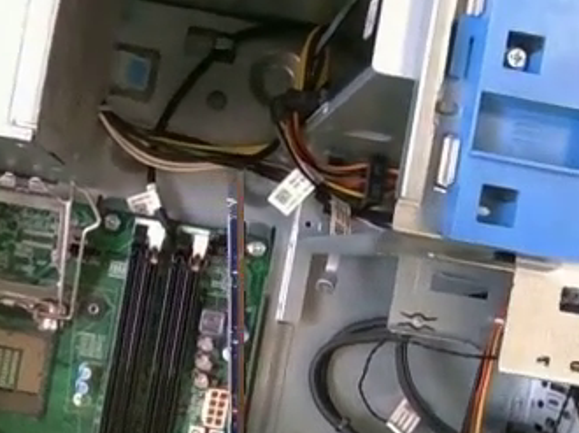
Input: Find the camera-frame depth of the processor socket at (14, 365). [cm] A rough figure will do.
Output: 32 cm
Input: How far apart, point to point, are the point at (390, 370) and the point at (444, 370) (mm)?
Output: 28 mm
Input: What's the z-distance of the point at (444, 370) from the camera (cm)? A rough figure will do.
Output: 37 cm
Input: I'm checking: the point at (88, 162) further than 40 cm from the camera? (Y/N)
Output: N
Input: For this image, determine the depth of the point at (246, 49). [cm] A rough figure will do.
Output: 36 cm
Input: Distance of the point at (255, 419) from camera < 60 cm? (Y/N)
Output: Y
